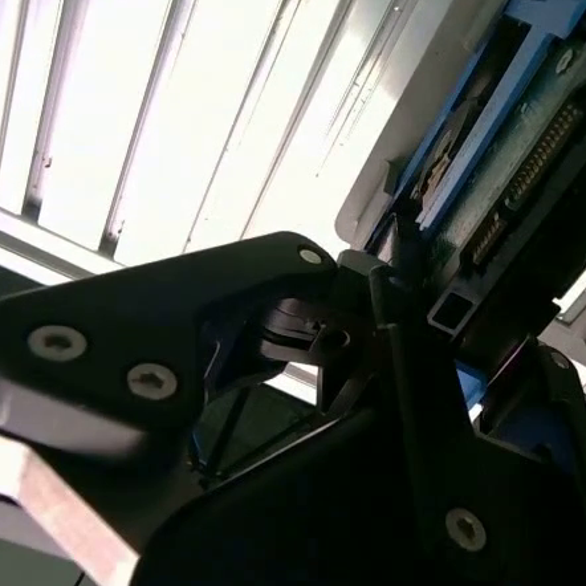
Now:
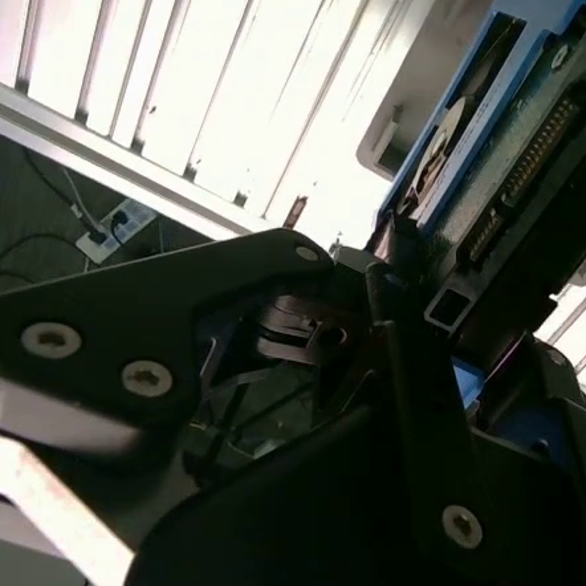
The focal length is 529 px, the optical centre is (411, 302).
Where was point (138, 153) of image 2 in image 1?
[34, 221]
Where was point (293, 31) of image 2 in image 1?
[240, 54]
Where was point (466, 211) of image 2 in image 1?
moved
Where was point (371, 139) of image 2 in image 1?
[357, 206]
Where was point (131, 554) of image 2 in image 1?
on the gripper
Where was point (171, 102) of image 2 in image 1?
[74, 153]
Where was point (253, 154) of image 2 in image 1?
[194, 223]
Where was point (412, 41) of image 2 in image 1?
[415, 68]
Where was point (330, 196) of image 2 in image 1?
hidden
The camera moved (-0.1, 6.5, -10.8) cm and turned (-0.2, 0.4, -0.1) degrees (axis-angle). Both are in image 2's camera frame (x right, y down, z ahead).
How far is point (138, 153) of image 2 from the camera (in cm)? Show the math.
Match in image 1: (34, 221)
Lens distortion: small
Without the rotation = (34, 221) rotated by (0.2, -0.4, 0.1) degrees = (28, 218)
Parallax in x = 28 - 138 = -110 px
Pixels from centre = 28 - 411 = -383 px
Depth = (focal length · move right - pixels from centre · move ahead) / parallax = (529 · (-0.1) - (-383) · (-10.8)) / (-110) = (-52.9 - 4136.4) / (-110) = -4189.3 / (-110) = 38.1 cm
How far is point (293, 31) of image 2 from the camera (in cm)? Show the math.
Match in image 1: (240, 54)
Lens distortion: small
Without the rotation = (240, 54) rotated by (0.2, -0.4, 0.1) degrees = (236, 51)
Parallax in x = 236 - 293 = -57 px
Pixels from centre = 236 - 411 = -175 px
Depth = (focal length · move right - pixels from centre · move ahead) / parallax = (529 · (-0.1) - (-175) · (-10.8)) / (-57) = (-52.9 - 1890) / (-57) = -1942.9 / (-57) = 34.1 cm
